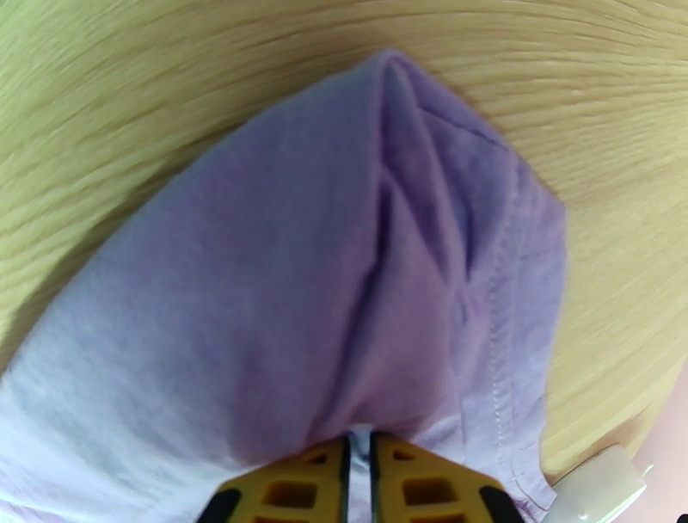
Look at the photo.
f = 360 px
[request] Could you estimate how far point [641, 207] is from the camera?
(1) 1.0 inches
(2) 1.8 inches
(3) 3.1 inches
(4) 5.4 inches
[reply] 3
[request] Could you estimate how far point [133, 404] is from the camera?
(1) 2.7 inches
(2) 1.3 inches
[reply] 1
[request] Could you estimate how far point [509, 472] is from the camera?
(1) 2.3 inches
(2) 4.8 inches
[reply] 2
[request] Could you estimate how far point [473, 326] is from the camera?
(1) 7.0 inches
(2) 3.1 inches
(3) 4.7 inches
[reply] 2
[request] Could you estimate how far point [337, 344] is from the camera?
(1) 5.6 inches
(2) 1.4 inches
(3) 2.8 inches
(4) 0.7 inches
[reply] 3
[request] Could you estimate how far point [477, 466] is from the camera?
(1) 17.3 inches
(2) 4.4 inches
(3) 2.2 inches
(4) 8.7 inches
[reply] 2
